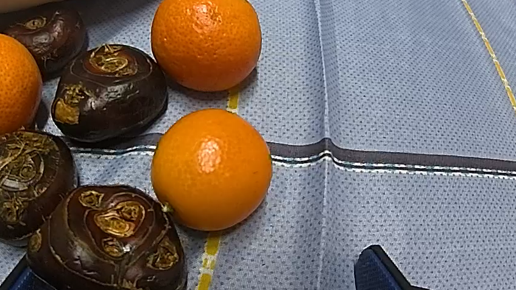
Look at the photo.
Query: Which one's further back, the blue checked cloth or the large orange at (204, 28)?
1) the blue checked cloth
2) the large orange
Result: 1)
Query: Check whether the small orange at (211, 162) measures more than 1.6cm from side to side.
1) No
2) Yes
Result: 2)
